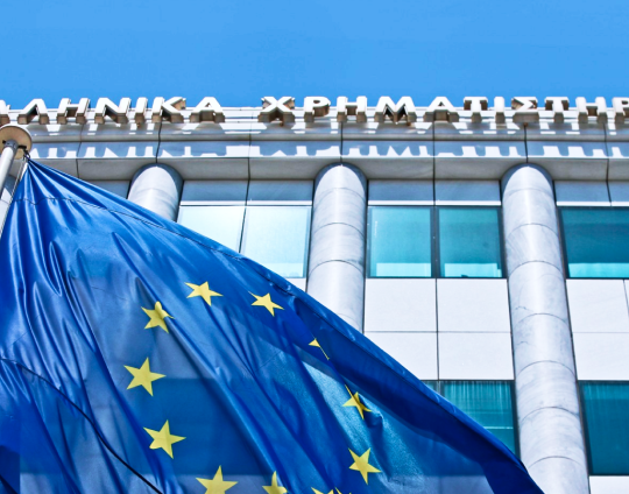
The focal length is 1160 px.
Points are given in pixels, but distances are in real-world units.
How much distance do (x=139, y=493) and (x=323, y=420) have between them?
2.50 m

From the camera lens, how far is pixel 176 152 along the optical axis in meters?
28.3

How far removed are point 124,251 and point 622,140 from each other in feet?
54.6

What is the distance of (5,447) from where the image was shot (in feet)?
40.8

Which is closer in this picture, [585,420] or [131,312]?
[131,312]

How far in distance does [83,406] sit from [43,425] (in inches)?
19.4

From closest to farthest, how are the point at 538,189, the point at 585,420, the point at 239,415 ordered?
the point at 239,415 → the point at 585,420 → the point at 538,189

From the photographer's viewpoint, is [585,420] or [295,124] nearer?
[585,420]

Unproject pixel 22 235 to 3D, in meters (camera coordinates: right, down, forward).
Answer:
(-3.75, -0.14, 14.88)

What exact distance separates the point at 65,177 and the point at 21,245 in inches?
57.4

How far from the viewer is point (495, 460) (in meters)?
14.6

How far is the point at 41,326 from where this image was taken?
45.1 feet

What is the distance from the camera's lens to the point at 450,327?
24.4 m

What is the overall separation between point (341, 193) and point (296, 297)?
11956 millimetres

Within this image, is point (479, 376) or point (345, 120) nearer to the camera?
point (479, 376)

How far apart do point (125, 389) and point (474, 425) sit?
14.7 ft

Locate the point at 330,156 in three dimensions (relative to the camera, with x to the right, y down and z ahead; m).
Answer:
(0.38, -2.18, 28.08)

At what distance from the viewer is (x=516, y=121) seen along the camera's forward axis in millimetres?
28441

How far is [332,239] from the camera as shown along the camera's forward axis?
85.2 ft

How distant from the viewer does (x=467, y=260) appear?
2607 centimetres

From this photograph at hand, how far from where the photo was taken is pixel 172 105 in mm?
29033

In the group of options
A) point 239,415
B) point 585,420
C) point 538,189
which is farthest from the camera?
point 538,189

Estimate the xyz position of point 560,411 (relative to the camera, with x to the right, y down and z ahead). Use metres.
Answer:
(4.71, 3.15, 22.19)
